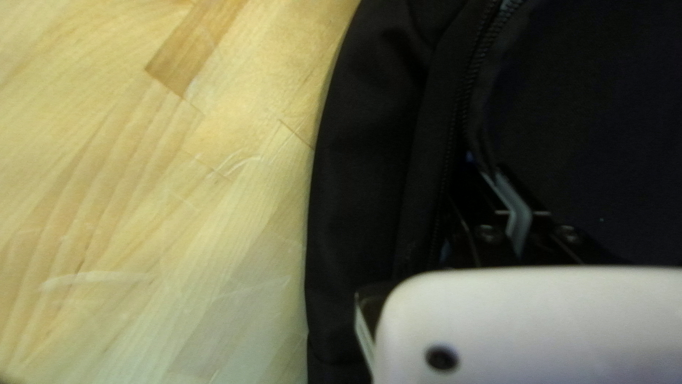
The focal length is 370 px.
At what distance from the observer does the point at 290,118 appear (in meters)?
0.183

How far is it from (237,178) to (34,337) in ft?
0.319

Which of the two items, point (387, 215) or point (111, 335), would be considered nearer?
point (111, 335)

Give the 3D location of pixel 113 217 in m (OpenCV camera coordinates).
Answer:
(-0.087, 0.012, 0.147)

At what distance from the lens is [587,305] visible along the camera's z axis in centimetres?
7.9

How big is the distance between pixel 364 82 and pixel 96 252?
5.38 inches

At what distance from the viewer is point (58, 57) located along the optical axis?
12.5 centimetres

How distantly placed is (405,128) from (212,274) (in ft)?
0.384

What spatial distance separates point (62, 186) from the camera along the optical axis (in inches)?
5.29

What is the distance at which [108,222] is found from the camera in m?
0.146

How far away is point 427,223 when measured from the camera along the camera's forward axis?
161 millimetres

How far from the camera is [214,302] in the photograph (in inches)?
7.23

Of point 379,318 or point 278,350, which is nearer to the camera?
point 379,318

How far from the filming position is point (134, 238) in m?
0.154

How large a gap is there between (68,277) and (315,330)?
123mm

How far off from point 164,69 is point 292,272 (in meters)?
0.121

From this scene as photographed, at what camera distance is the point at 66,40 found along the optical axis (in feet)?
0.410

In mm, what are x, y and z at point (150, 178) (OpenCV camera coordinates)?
(-75, -3, 151)

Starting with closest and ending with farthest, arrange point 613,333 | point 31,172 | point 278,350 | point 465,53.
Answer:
point 613,333 < point 31,172 < point 465,53 < point 278,350

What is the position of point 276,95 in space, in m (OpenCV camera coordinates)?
(-0.027, -0.043, 0.176)

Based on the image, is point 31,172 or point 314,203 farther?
point 314,203

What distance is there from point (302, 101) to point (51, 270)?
0.125 m

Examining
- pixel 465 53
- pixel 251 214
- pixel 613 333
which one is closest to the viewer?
pixel 613 333
